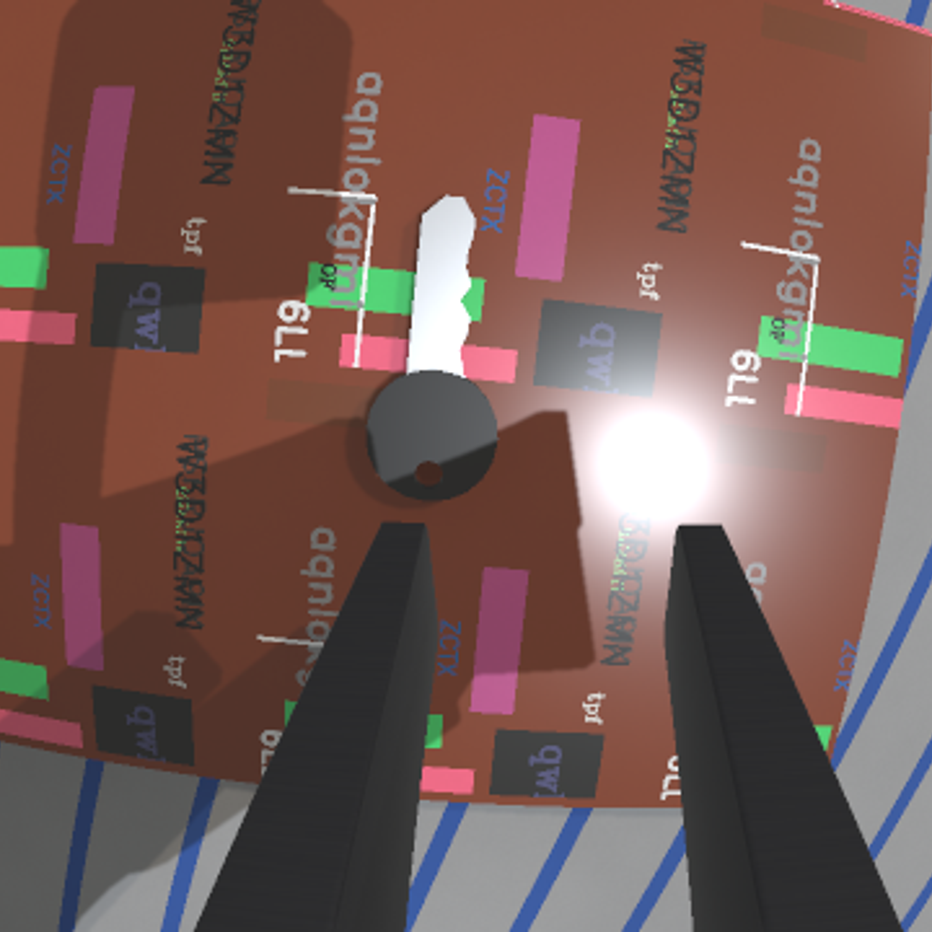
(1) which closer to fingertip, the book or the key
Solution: the key
